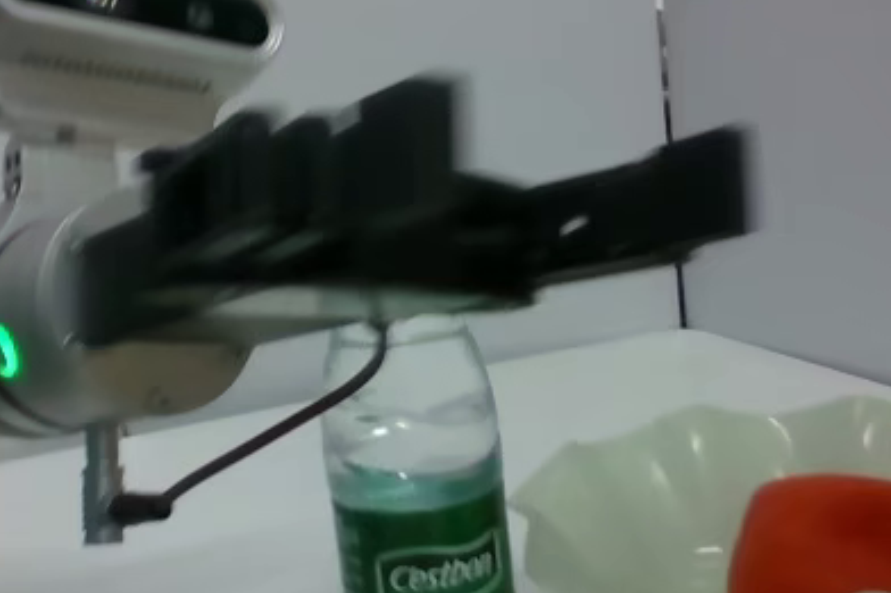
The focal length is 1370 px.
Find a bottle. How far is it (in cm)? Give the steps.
Position in the image: (412, 444)
Endpoints: (338, 538), (505, 521)
Span in pixels = √((505 - 338)² + (538 - 521)²) = 168 px
True span ≈ 5.6 cm
Distance = focal length × true span / span in pixels = 1370 × 5.6 / 168 = 45.7 cm
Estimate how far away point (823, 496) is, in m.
0.46
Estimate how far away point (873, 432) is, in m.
0.58
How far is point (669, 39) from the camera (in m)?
0.96
